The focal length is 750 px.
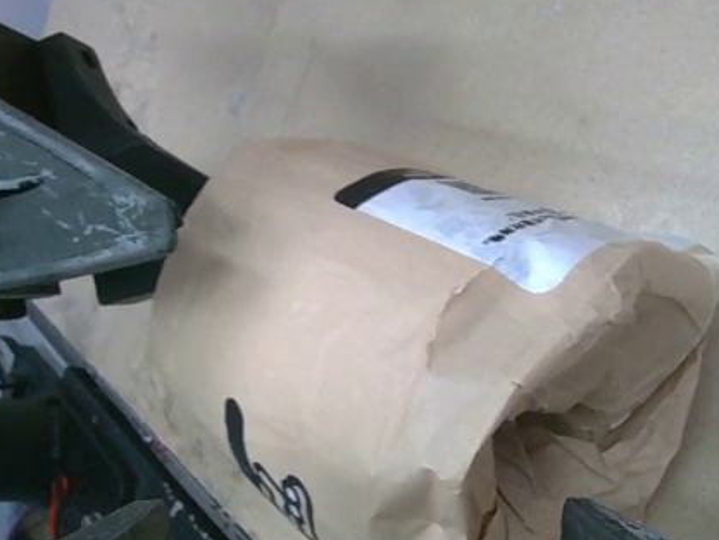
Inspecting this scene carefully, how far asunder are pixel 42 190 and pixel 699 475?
7.11 inches

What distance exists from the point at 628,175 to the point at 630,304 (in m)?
0.09

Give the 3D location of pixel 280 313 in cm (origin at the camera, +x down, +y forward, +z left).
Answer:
(1.0, 17.7, 1.9)

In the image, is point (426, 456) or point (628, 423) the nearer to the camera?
point (426, 456)

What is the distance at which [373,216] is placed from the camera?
6.85 inches

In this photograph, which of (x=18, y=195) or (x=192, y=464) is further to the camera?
(x=192, y=464)

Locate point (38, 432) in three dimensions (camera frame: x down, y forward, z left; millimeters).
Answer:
(98, 447, 193)

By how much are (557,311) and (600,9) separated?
145mm

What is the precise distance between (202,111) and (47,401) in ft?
0.69

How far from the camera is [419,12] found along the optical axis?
12.03 inches

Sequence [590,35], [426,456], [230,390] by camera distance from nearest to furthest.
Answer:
[426,456] → [230,390] → [590,35]

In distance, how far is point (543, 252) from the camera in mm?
147

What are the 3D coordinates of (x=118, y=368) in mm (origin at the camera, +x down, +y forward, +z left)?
(59, 446, 144)

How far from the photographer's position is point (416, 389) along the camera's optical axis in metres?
0.14

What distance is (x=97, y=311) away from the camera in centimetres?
48.0

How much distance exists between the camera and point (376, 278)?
0.529ft

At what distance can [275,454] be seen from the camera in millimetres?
174

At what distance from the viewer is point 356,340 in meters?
0.16

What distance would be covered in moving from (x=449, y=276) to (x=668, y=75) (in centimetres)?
11.7

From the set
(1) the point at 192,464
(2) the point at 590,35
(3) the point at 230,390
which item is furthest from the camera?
(1) the point at 192,464

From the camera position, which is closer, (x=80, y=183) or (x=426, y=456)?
(x=426, y=456)

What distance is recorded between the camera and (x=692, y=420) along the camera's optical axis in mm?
197

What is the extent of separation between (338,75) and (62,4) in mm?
387
